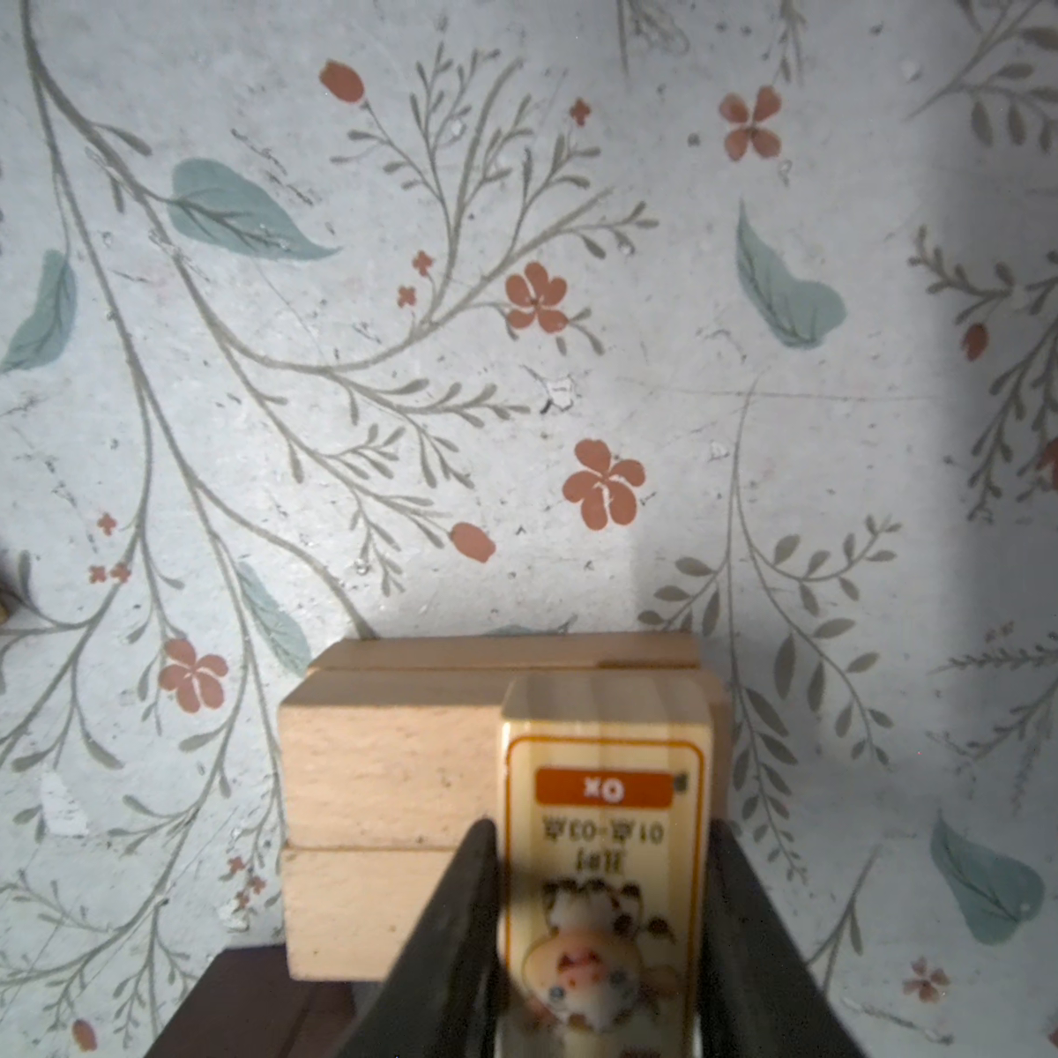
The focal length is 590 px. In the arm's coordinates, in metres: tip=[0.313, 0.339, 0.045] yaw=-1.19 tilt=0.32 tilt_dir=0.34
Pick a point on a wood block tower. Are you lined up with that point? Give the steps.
Wood block tower: pixel (383, 778)
Going straight down, the gripper lands at: (596, 856)
Error right in the image ≈ -0.035 m
Error up in the image ≈ 0.009 m
Image right, in the arm's axes = (cos(yaw), sin(yaw)) = (cos(-1.19), sin(-1.19)) = (0.372, -0.928)
Image up, in the arm's axes = (-sin(yaw), cos(yaw)) = (0.928, 0.372)
Move = error right × image right + error up × image up = -0.035 × (0.372, -0.928) + 0.009 × (0.928, 0.372) = (-0.005, 0.036) m
Goal = tip + move = (0.313, 0.339) + (-0.005, 0.036) = (0.308, 0.375) m
Length of the move = √((-0.005)² + 0.036²) = 0.036 m
Lined up (within 0.02 m)? 0.036 ≥ 0.02, so no
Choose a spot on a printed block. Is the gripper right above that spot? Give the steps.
Printed block: pixel (605, 733)
Going straight down, the gripper lands at: (596, 856)
Error right in the image ≈ 0.001 m
Error up in the image ≈ 0.024 m
Image right, in the arm's axes = (cos(yaw), sin(yaw)) = (cos(-1.19), sin(-1.19)) = (0.372, -0.928)
Image up, in the arm's axes = (-sin(yaw), cos(yaw)) = (0.928, 0.372)
Move = error right × image right + error up × image up = 0.001 × (0.372, -0.928) + 0.024 × (0.928, 0.372) = (0.023, 0.008) m
Goal = tip + move = (0.313, 0.339) + (0.023, 0.008) = (0.336, 0.347) m
Length of the move = √(0.023² + 0.008²) = 0.024 m
Lined up (within 0.02 m)? 0.024 ≥ 0.02, so no
